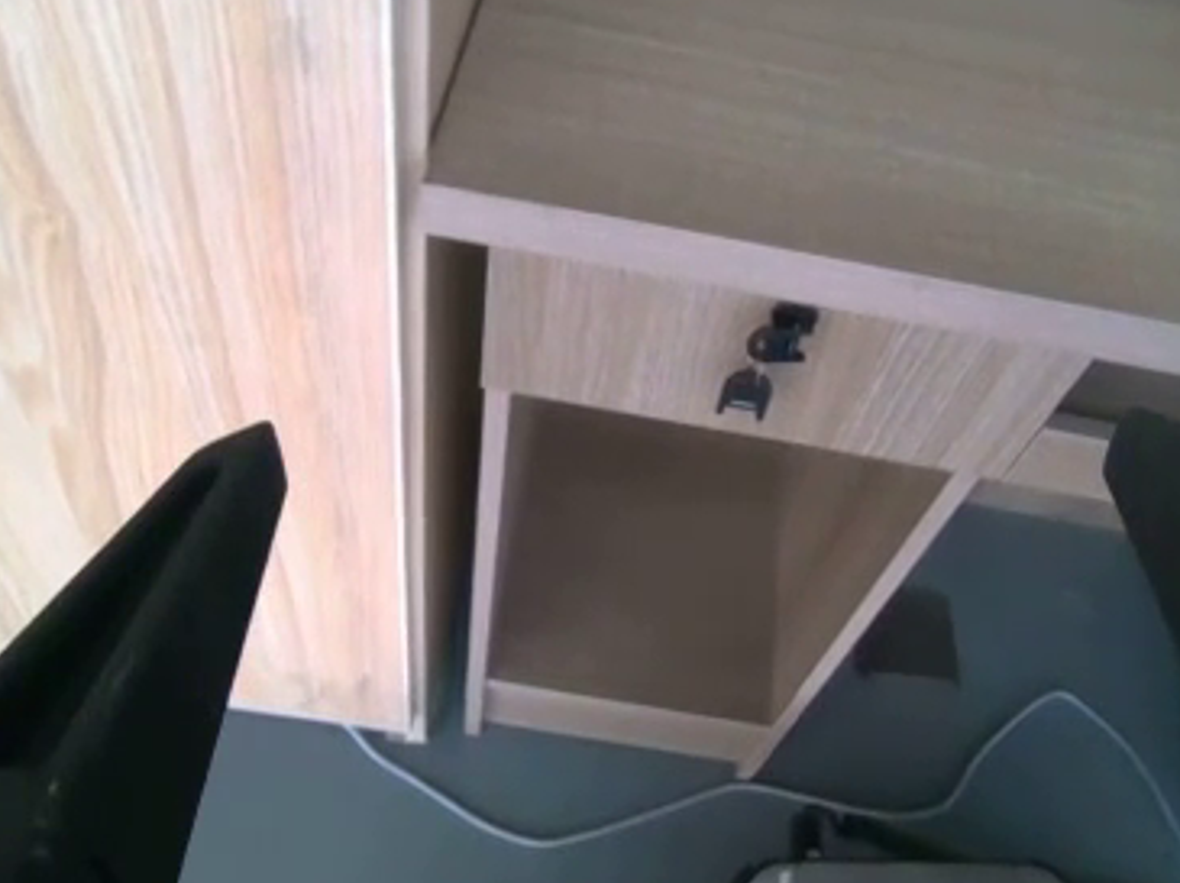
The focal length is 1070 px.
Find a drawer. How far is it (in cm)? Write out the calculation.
Pixel: (609, 337)
Edge pixels: (485, 318), (1049, 414)
Apparent span = sqrt((1049 - 485)^2 + (414 - 318)^2) = 572 px
True span: about 28.8 cm
Depth = focal length * true span / apparent span = 1070 * 28.8 / 572 = 53.9 cm
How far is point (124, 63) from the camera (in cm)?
41.8
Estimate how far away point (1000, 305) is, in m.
0.46
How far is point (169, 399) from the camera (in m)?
0.59
